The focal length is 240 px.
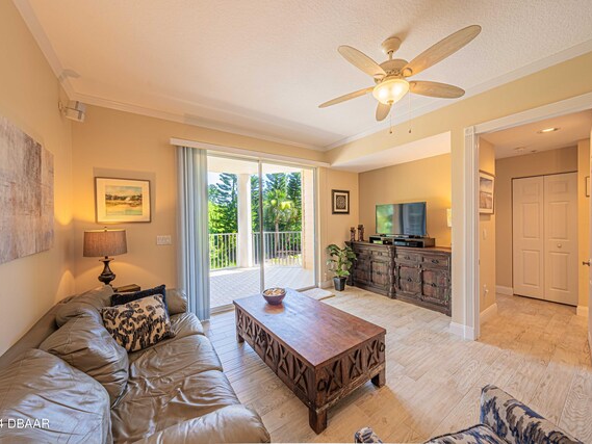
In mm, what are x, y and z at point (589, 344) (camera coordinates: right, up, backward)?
(2944, -1233, -2357)

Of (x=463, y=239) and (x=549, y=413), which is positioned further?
(x=463, y=239)

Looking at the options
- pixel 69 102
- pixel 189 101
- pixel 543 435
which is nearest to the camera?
pixel 543 435

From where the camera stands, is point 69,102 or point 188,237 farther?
point 188,237

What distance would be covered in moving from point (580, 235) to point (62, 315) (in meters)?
5.42

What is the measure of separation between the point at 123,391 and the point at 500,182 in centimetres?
552

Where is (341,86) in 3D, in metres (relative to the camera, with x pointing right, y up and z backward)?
(0.49, 1.44, -2.53)

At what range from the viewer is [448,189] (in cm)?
380

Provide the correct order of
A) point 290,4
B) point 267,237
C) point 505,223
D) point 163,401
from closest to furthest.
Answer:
point 163,401, point 290,4, point 505,223, point 267,237

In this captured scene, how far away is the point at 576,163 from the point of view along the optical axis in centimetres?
336

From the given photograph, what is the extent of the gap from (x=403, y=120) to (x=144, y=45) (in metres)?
2.98

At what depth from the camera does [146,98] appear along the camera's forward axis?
8.94 ft

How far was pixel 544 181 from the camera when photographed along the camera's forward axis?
3.66 metres

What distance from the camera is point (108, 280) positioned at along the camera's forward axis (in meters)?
2.53

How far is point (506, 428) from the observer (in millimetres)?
1002

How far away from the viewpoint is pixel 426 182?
4092mm

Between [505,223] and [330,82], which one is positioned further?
[505,223]

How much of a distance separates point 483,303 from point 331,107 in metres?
3.11

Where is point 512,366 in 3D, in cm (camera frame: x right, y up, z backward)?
(195, -130, -212)

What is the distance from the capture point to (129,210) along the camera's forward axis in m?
2.84

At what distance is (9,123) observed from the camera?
1.32 m

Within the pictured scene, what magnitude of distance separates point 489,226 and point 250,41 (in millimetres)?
3448

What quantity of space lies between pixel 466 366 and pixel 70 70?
14.8 ft
